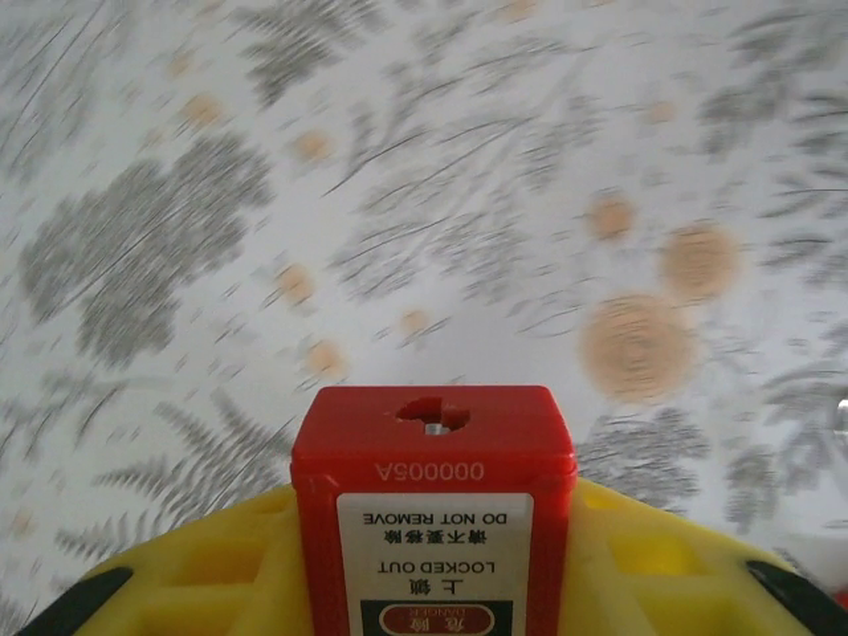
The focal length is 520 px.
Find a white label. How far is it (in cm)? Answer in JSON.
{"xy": [437, 563], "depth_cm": 7.2}
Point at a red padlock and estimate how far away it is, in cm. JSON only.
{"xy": [433, 489], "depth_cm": 6.8}
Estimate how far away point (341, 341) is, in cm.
21.9
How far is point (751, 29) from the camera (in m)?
0.210
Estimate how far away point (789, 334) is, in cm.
19.5
